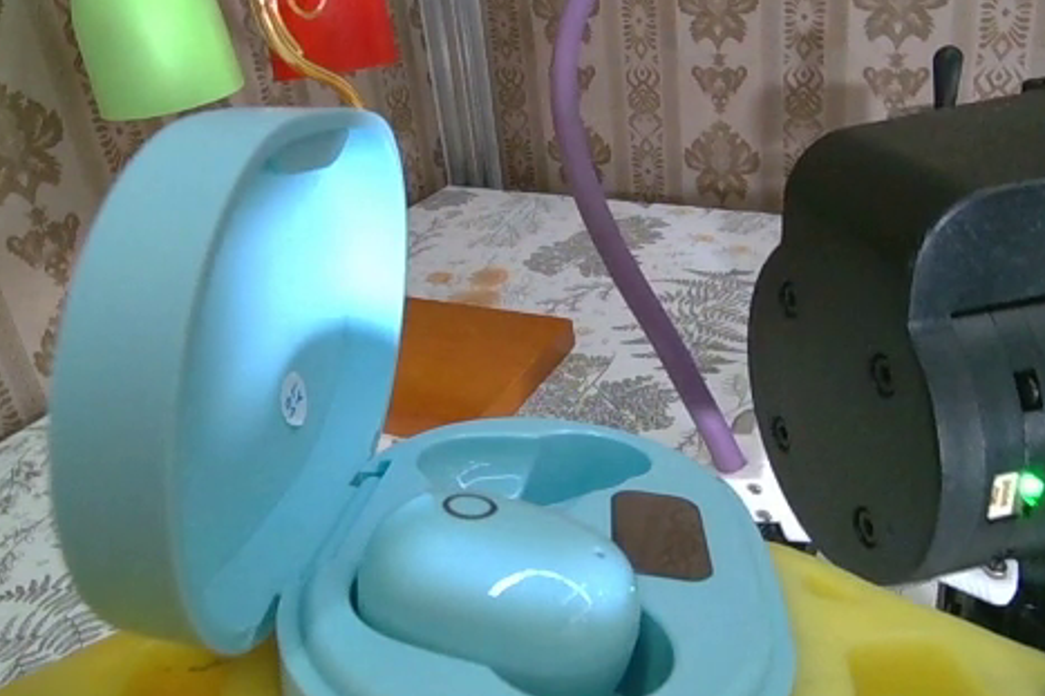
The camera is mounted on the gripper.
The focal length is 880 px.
Query: A horizontal scan of the image sees the lid before the blue earbud located at (497, 582). At which edge, left or right, does the scan finish?
Result: right
Query: From the camera's view, which side of the blue earbud located at (497, 582) should you push, left or right, to slide it toward the lid?
Result: right
Query: Suppose the photo fades out column by column, beginning on the left. Is the light-blue charging case located at (222, 488) gone before the middle of the picture?
Result: yes
Query: For someone being photographed and looking back at this camera, is the light-blue charging case located at (222, 488) on their left or right?
Result: right
